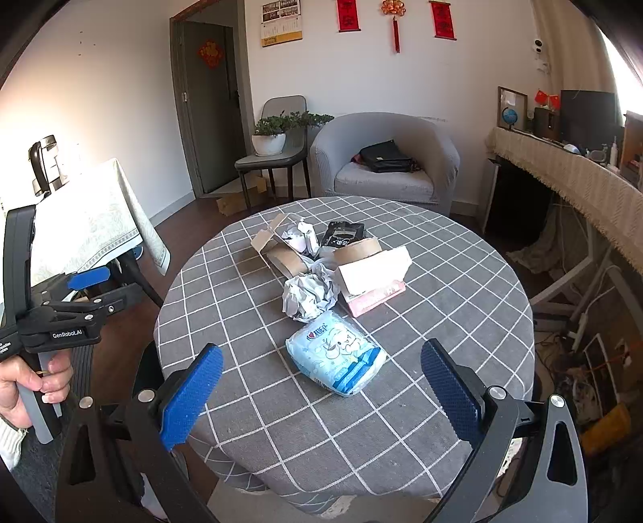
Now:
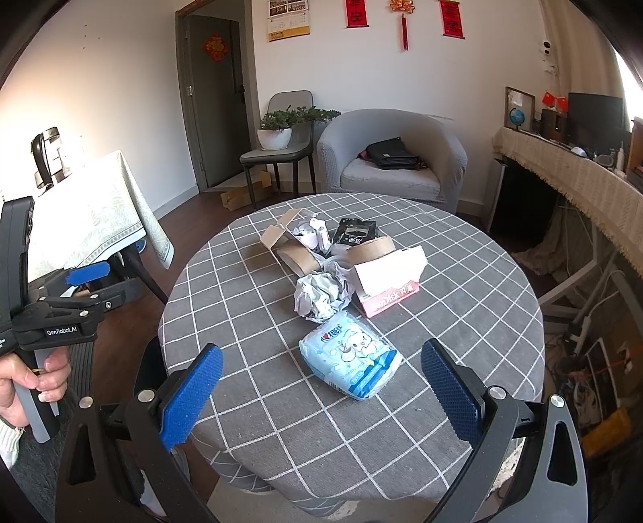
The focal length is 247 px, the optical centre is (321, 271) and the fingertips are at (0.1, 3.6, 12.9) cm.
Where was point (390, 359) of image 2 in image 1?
[373, 356]
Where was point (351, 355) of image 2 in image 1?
[335, 353]
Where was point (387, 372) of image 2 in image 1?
[371, 369]
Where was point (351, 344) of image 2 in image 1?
[335, 342]
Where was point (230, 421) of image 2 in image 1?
[220, 417]
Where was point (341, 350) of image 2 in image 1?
[326, 348]
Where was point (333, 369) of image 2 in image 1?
[318, 366]
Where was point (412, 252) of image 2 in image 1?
[396, 252]
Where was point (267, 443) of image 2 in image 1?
[255, 438]
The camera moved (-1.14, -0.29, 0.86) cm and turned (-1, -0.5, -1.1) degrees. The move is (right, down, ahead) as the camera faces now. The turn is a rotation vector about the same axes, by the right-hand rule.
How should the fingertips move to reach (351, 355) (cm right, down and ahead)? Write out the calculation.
In image 1: (335, 353)
Lens distortion: too large to triangulate
Estimated depth ≈ 18.1 cm
Right of the camera ≈ 2.3 cm
Down from the camera ≈ 6.5 cm
From the fingertips = (right, down, depth) − fingertips = (2.3, 6.5, 18.1) − (0.1, 3.6, 12.9) = (2.2, 2.9, 5.2) cm
Would the fingertips close on that exact spot? no
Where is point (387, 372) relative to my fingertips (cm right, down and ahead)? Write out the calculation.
In image 1: (371, 369)
Lens distortion: too large to triangulate
Estimated depth ≈ 17.1 cm
Right of the camera ≈ 5.0 cm
Down from the camera ≈ 7.7 cm
From the fingertips = (right, down, depth) − fingertips = (5.0, 7.7, 17.1) − (0.1, 3.6, 12.9) = (4.9, 4.1, 4.2) cm
Would the fingertips close on that exact spot? no
